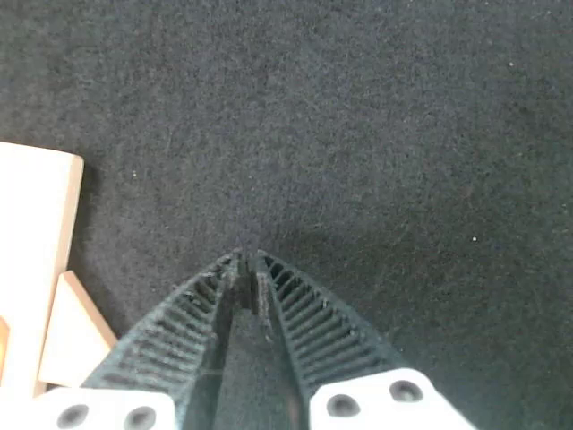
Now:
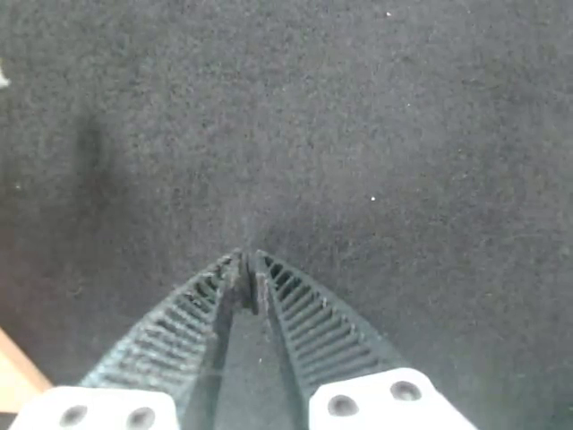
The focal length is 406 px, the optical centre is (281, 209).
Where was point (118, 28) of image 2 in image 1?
[254, 38]
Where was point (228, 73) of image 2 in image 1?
[352, 97]
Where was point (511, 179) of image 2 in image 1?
out of view
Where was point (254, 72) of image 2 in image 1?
[378, 99]
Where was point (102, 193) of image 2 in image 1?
[215, 194]
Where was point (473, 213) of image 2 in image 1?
[565, 268]
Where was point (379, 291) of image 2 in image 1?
[466, 329]
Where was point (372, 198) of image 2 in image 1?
[473, 238]
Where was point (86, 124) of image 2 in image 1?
[210, 124]
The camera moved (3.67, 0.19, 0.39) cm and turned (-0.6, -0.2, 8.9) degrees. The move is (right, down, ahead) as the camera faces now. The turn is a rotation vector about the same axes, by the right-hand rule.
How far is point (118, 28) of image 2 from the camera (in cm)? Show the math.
Match in image 1: (254, 38)
Lens distortion: small
Without the rotation = (254, 38) rotated by (0.6, 0.2, -8.9) degrees = (229, 39)
Parallax in x = 229 − 118 = 111 px
Pixels from centre = 229 − 281 = -52 px
Depth = (focal length × move right − pixels from centre × move ahead) / parallax = (406 × 3.67 − (-52) × 0.39) / 111 = (1490.02 − (-20.28)) / 111 = 1510.3 / 111 = 13.6 cm
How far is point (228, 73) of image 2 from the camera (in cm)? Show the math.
Match in image 1: (352, 97)
Lens distortion: small
Without the rotation = (352, 97) rotated by (0.6, 0.2, -8.9) degrees = (335, 83)
Parallax in x = 335 − 228 = 107 px
Pixels from centre = 335 − 281 = 54 px
Depth = (focal length × move right − pixels from centre × move ahead) / parallax = (406 × 3.67 − 54 × 0.39) / 107 = (1490.02 − 21.06) / 107 = 1468.96 / 107 = 13.7 cm
